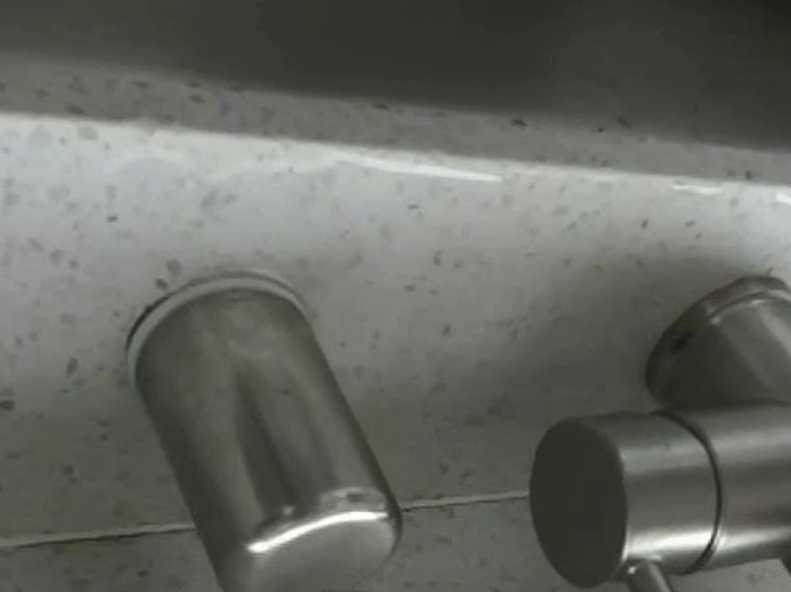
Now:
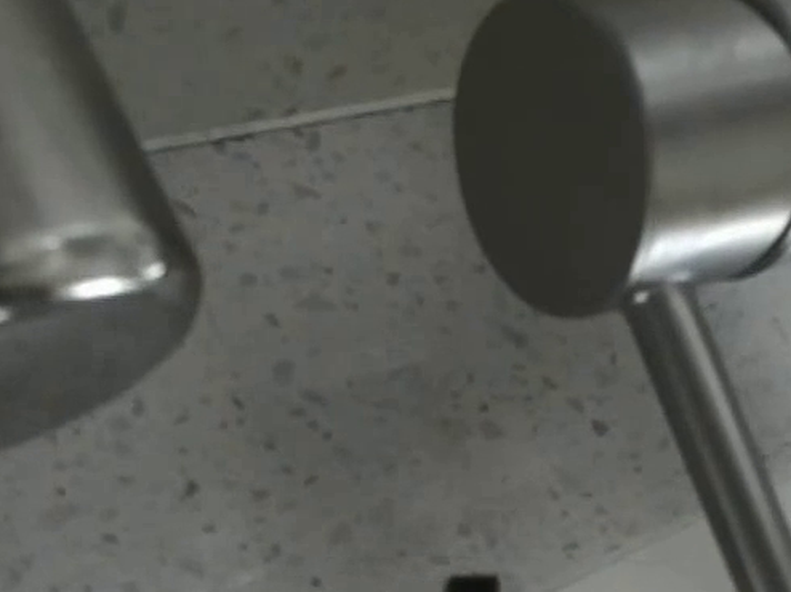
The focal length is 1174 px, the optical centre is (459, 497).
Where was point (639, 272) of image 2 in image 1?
[627, 555]
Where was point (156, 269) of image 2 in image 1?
[384, 514]
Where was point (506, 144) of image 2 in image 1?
[556, 495]
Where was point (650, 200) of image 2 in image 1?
[628, 520]
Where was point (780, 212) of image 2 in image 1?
[705, 530]
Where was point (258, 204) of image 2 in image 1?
[416, 544]
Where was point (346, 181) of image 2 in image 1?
[469, 536]
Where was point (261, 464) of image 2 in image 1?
out of view
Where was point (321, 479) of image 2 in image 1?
out of view
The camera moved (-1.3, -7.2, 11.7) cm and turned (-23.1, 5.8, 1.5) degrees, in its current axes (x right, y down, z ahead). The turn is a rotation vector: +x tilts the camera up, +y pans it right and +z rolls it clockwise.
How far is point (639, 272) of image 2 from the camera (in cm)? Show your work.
Match in image 1: (627, 555)
Lens distortion: small
Without the rotation = (627, 555) rotated by (23.1, -5.8, -1.5) degrees = (507, 62)
Disparity in y = 62 - 272 = -210 px
Pixels from centre = 62 - 497 = -435 px
Depth = (focal length × move down - pixels from centre × move ahead) / disparity = (1174 × (-7.2) - (-435) × 11.7) / (-210) = (-8452.8 - (-5089.5)) / (-210) = -3363.3 / (-210) = 16.0 cm
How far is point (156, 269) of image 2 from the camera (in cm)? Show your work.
Match in image 1: (384, 514)
Lens distortion: small
Without the rotation = (384, 514) rotated by (23.1, -5.8, -1.5) degrees = (245, 17)
Disparity in y = 17 - 269 = -252 px
Pixels from centre = 17 - 497 = -480 px
Depth = (focal length × move down - pixels from centre × move ahead) / disparity = (1174 × (-7.2) - (-480) × 11.7) / (-252) = (-8452.8 - (-5616)) / (-252) = -2836.8 / (-252) = 11.3 cm
